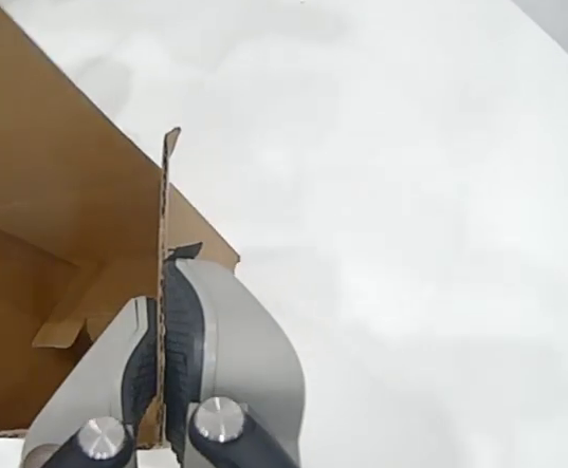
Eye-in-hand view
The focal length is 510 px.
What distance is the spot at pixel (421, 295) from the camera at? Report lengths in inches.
About 10 inches
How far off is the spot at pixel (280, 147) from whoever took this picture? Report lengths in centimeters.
About 28 centimeters
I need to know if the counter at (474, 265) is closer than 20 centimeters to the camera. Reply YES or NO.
NO
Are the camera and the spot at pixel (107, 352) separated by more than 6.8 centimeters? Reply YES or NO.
YES
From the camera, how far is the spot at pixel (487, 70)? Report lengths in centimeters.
About 30 centimeters
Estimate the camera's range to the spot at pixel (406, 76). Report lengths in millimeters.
About 301 millimeters
